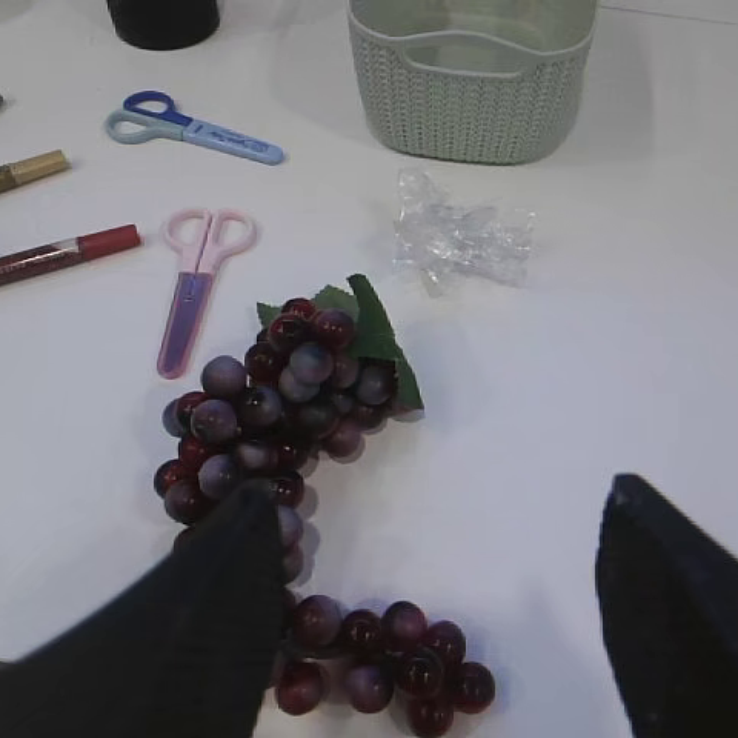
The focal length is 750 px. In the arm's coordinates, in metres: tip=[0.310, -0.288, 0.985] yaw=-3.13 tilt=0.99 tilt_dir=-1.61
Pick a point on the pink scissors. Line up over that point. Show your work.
Pink scissors: pixel (203, 254)
Spot straight below the gripper: (391, 683)
Offset right in the picture ~ -0.114 m
Offset up in the picture ~ 0.238 m
Picture right, in the arm's axes = (cos(yaw), sin(yaw)) = (cos(-3.13), sin(-3.13)) = (-1.000, -0.012)
Picture up, in the arm's axes = (-sin(yaw), cos(yaw)) = (0.012, -1.000)
Move = offset right * picture right + offset up * picture up = -0.114 * (-1.000, -0.012) + 0.238 * (0.012, -1.000) = (0.117, -0.237) m
Goal = tip + move = (0.310, -0.288) + (0.117, -0.237) = (0.427, -0.525) m
Length of the move = sqrt(0.117**2 + (-0.237)**2) = 0.264 m
Already lined up (within 0.02 m)? 0.264 >= 0.02, so no
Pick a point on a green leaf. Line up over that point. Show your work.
Green leaf: pixel (262, 306)
Spot straight below the gripper: (391, 683)
Offset right in the picture ~ -0.075 m
Offset up in the picture ~ 0.195 m
Picture right, in the arm's axes = (cos(yaw), sin(yaw)) = (cos(-3.13), sin(-3.13)) = (-1.000, -0.012)
Picture up, in the arm's axes = (-sin(yaw), cos(yaw)) = (0.012, -1.000)
Move = offset right * picture right + offset up * picture up = -0.075 * (-1.000, -0.012) + 0.195 * (0.012, -1.000) = (0.077, -0.194) m
Goal = tip + move = (0.310, -0.288) + (0.077, -0.194) = (0.387, -0.482) m
Length of the move = sqrt(0.077**2 + (-0.194)**2) = 0.209 m
Already lined up (within 0.02 m)? 0.209 >= 0.02, so no
